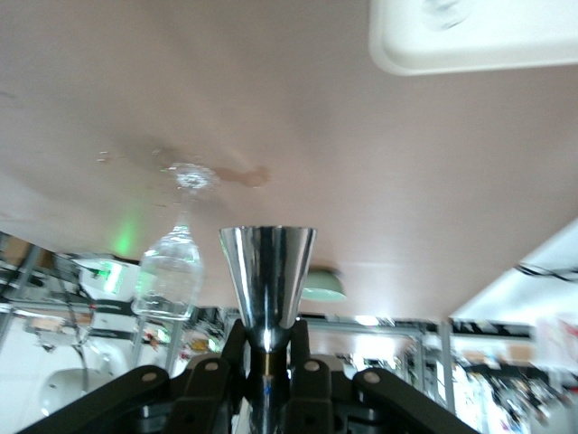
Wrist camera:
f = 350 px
What is the distance between the camera and the spot at pixel (482, 61) (centimeters)? Use a full sentence. Answer: The camera sees the spot at pixel (482, 61) at a depth of 27.5cm.
Could you work out the distance between the spot at pixel (115, 108) and the spot at pixel (482, 61) (centimeters)? Use a full sentence. Answer: The real-world distance between the spot at pixel (115, 108) and the spot at pixel (482, 61) is approximately 35.6cm.
How far off is the spot at pixel (252, 207) from whoever took this picture (centimeters)? Use a full sentence. Answer: The spot at pixel (252, 207) has a depth from the camera of 57.8cm.
